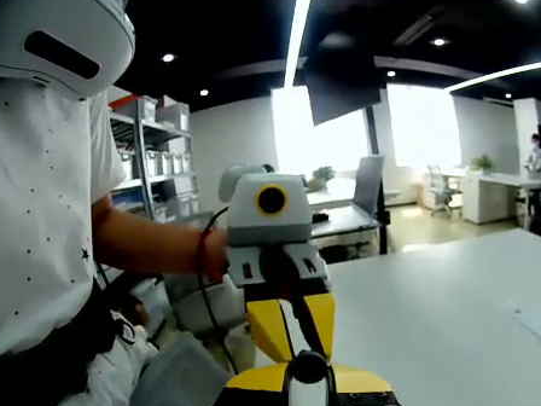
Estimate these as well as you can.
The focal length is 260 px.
| the spot at (518, 210)/the spot at (209, 183) farther from lens | the spot at (209, 183) |
| distance between the spot at (376, 401) and the spot at (301, 82) | 4.88 m |
| the spot at (399, 132) distance from viewpoint | 4.39 m |
| more remote of the spot at (301, 82) and the spot at (376, 401) | the spot at (301, 82) |
| distance from camera to the spot at (423, 167) | 4.40 m |
| camera depth of the spot at (262, 91) | 4.48 m |
